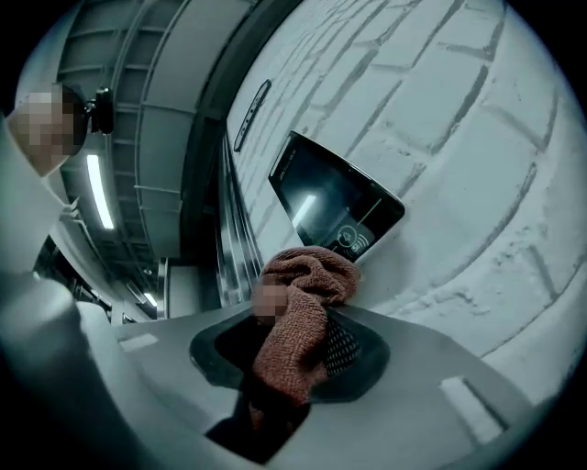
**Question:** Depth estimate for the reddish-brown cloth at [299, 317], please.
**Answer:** Roughly 3.0 inches.

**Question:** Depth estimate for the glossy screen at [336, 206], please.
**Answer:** Roughly 3.7 inches.

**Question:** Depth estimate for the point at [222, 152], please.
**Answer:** Roughly 22.0 inches.

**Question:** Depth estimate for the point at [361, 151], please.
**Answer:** Roughly 4.1 inches.

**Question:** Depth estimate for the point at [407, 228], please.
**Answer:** Roughly 3.0 inches.

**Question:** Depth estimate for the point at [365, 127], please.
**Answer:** Roughly 3.9 inches.

